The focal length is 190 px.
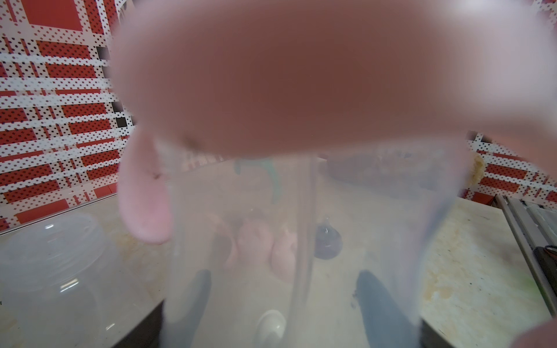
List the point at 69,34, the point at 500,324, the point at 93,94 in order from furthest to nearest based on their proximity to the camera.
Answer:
the point at 93,94, the point at 69,34, the point at 500,324

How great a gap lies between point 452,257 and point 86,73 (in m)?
0.751

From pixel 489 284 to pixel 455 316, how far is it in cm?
10.3

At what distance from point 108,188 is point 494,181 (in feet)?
3.180

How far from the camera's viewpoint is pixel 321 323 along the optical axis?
14.0 cm

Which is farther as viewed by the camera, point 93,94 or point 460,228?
point 93,94

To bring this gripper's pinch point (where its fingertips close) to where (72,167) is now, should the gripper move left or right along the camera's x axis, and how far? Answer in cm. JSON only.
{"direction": "left", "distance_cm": 45.4}

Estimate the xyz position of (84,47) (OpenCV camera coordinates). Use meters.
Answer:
(-0.388, -0.231, 0.385)

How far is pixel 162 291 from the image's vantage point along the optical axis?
0.246 metres

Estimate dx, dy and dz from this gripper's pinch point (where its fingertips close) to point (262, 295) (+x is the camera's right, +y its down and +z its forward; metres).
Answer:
(-0.014, 0.037, 0.052)

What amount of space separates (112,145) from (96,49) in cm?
19.1

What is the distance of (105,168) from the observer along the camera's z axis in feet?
1.544

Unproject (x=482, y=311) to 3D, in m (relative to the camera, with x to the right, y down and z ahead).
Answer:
(0.252, 0.163, 0.244)

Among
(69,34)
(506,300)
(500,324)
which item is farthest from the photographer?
(69,34)

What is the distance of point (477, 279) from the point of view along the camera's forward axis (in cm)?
28.5

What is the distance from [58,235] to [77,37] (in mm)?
436

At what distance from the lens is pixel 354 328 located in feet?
0.284

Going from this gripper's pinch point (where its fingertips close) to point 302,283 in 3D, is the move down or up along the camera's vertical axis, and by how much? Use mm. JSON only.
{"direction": "down", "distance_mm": 35}

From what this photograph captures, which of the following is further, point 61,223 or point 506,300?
point 506,300

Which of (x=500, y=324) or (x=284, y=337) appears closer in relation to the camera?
(x=284, y=337)

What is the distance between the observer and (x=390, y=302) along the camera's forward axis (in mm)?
68

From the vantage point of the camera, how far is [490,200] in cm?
51.1

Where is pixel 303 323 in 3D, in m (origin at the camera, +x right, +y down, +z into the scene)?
(0.007, 0.046, 0.063)

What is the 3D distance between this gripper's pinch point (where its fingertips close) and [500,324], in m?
0.317

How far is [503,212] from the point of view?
442 mm

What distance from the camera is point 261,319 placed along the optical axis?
0.065 meters

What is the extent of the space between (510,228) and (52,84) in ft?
3.028
